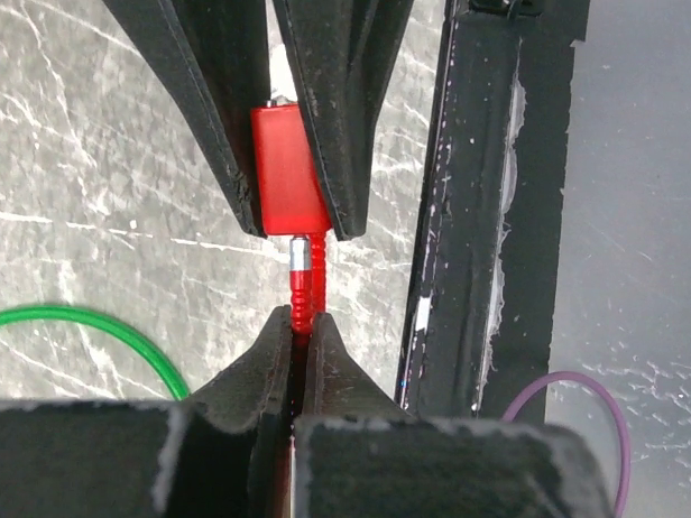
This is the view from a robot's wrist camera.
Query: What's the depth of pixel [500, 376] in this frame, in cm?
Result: Approximately 41.7 centimeters
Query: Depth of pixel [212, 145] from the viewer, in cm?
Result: Approximately 10.7 centimeters
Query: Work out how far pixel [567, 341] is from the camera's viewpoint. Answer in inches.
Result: Approximately 16.7 inches
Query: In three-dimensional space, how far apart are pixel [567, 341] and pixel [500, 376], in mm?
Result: Approximately 66 millimeters
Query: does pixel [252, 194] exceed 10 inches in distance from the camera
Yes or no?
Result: No
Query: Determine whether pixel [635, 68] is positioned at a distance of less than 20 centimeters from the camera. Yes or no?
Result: No
